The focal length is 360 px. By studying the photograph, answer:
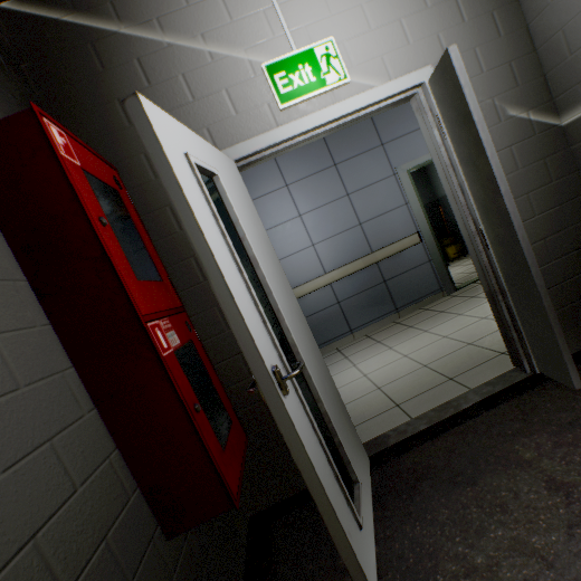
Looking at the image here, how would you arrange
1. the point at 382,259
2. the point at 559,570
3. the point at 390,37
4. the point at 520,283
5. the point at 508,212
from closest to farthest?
the point at 559,570, the point at 508,212, the point at 520,283, the point at 390,37, the point at 382,259

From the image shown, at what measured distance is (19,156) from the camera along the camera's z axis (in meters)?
1.30

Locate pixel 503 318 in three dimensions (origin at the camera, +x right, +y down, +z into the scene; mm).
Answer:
(1513, 206, 2441)

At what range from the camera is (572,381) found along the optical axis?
6.54ft

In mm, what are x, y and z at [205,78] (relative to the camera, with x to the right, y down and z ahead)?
(-503, -1258, 2247)

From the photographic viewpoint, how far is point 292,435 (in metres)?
1.31

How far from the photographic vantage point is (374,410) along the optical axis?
2.93m

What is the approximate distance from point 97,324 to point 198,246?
0.46 meters

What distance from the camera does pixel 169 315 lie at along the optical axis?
168cm

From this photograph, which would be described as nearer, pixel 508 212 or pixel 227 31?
pixel 508 212

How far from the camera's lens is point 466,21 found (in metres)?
2.34

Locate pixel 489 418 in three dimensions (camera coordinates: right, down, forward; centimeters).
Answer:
(125, 81, 213)

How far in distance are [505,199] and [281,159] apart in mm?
4069

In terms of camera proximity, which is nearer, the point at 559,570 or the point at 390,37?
the point at 559,570

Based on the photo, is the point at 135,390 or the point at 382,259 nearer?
the point at 135,390

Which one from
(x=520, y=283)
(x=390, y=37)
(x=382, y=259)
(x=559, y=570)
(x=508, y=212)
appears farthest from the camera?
(x=382, y=259)

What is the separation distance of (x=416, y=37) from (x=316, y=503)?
271cm

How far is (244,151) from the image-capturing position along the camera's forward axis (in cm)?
224

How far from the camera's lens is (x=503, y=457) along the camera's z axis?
177 centimetres

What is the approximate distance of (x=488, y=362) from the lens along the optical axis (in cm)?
284

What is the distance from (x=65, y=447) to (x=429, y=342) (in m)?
3.63

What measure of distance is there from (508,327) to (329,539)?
1.80m

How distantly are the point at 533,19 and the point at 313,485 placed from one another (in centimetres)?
305
